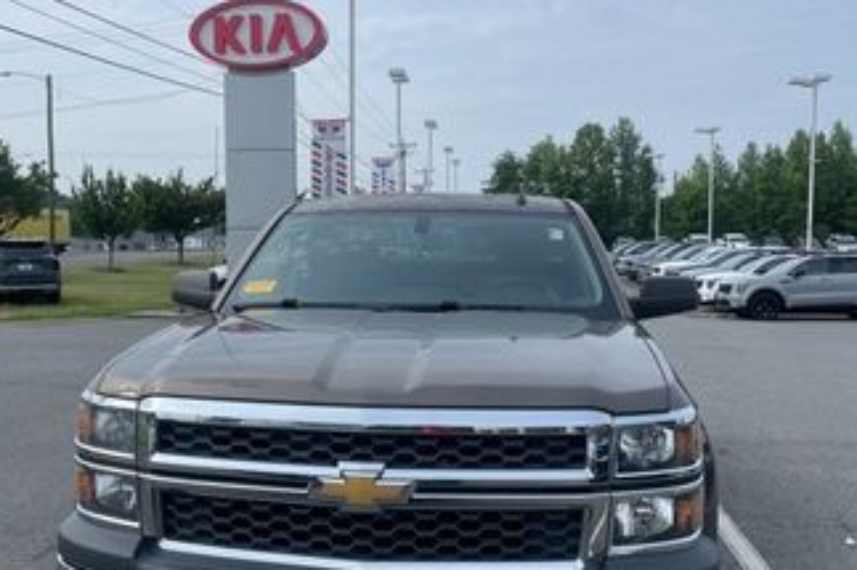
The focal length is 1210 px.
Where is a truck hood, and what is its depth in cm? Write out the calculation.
Location: (401, 359)
Edges: (115, 359), (667, 364)
Apparent span = sqrt((667 - 115)^2 + (364 - 359)^2) = 552 px
Physical span ≈ 182.6 cm
Distance from the camera = focal length * physical span / apparent span = 1210 * 182.6 / 552 = 400.3 cm
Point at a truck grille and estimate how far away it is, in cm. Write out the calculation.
Location: (375, 534)
Edges: (163, 523), (577, 539)
Apparent span = sqrt((577 - 163)^2 + (539 - 523)^2) = 414 px
Physical span ≈ 125.0 cm
Distance from the camera = focal length * physical span / apparent span = 1210 * 125.0 / 414 = 365.3 cm
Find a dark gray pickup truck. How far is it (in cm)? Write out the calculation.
Location: (404, 481)
Edges: (75, 491), (712, 470)
Apparent span = sqrt((712 - 75)^2 + (491 - 470)^2) = 637 px
Physical span ≈ 193.6 cm
Distance from the camera = focal length * physical span / apparent span = 1210 * 193.6 / 637 = 367.7 cm
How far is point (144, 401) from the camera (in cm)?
387.6
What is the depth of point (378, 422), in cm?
360.5
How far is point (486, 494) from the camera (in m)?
3.580
